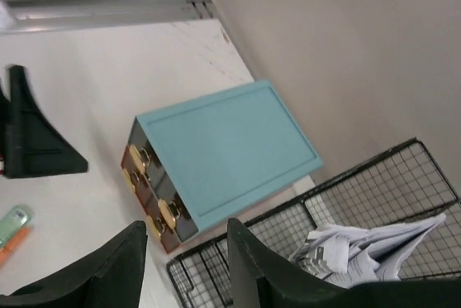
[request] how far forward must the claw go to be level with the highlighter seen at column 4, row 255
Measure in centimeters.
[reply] 11.4 centimetres
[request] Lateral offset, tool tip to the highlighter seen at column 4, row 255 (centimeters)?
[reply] Left by 23.9 centimetres
